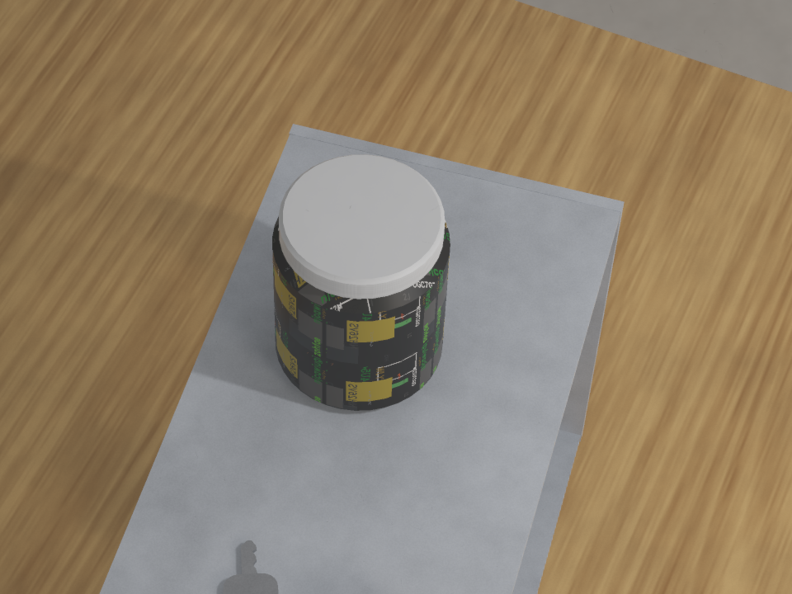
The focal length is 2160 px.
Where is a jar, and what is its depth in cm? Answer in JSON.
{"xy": [360, 281], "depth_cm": 100.9}
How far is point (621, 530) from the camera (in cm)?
132.7
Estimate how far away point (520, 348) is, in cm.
112.1
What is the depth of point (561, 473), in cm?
134.1
